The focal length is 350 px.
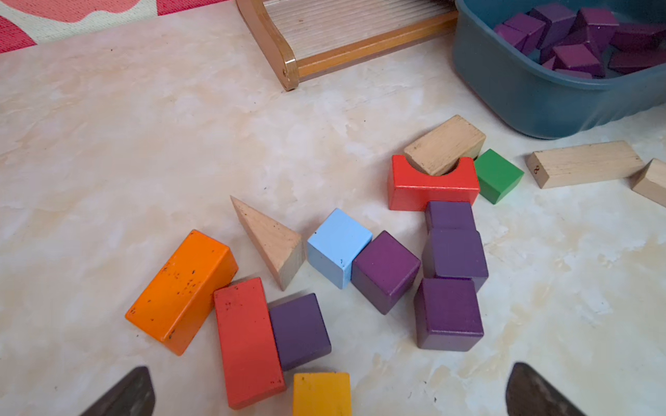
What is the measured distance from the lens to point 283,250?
0.699ft

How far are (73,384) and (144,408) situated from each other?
15.4cm

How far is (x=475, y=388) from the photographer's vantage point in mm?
201

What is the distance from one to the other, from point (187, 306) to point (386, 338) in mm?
116

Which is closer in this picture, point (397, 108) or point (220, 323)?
point (220, 323)

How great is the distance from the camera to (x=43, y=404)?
19.8cm

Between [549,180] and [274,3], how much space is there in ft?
1.195

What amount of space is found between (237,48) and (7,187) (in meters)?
0.242

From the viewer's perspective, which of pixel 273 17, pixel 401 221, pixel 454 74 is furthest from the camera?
pixel 273 17

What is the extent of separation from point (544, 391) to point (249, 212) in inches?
7.10

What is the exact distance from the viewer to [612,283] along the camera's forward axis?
0.757 ft

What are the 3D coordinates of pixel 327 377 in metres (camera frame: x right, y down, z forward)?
(-0.003, 0.082, 0.188)

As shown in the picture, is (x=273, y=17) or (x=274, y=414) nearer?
(x=274, y=414)

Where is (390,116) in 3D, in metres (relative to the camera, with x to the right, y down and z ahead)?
(0.052, -0.080, 0.317)

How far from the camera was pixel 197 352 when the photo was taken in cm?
21.1

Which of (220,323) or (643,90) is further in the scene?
(643,90)

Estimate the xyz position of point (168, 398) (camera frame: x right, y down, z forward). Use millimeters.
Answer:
(-92, 98, 199)

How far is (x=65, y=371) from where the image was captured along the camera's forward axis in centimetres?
20.7

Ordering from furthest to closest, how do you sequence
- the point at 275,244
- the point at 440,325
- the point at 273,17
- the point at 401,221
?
the point at 273,17
the point at 401,221
the point at 275,244
the point at 440,325

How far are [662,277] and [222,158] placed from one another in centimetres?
32.1

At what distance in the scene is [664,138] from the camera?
0.973 ft

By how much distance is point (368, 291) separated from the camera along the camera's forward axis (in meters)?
0.220

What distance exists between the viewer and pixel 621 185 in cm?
27.1
